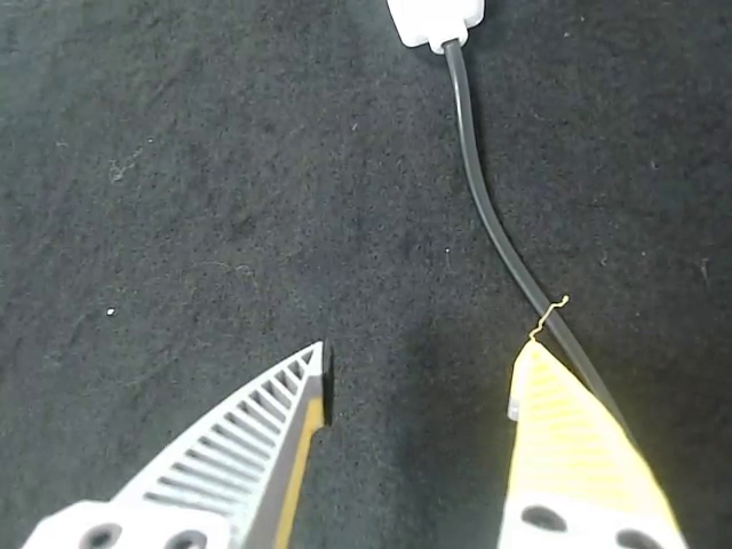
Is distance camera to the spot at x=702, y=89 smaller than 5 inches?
no
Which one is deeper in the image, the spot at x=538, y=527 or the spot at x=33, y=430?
spot at x=33, y=430
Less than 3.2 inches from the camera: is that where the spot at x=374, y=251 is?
no
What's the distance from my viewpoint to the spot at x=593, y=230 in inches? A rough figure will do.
6
